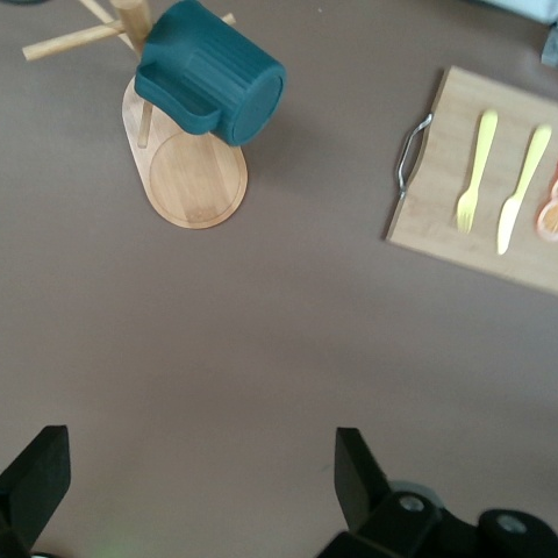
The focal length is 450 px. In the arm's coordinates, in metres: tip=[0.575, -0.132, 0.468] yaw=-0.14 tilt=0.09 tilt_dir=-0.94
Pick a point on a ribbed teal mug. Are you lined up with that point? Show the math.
Ribbed teal mug: at (201, 72)
Where the gripper would land: (201, 277)
Error right in the picture ~ 0.005 m
Error up in the picture ~ 0.193 m
Picture right, in the arm's axes = (cos(yaw), sin(yaw)) = (cos(-0.14), sin(-0.14)) = (0.990, -0.140)
Picture up, in the arm's axes = (-sin(yaw), cos(yaw)) = (0.140, 0.990)
Move = error right * picture right + error up * picture up = 0.005 * (0.990, -0.140) + 0.193 * (0.140, 0.990) = (0.032, 0.190) m
Target = tip + move = (0.575, -0.132) + (0.032, 0.190) = (0.607, 0.058) m
Distance to move = sqrt(0.032**2 + 0.190**2) = 0.193 m
Lined up (within 0.02 m)? 0.193 >= 0.02, so no
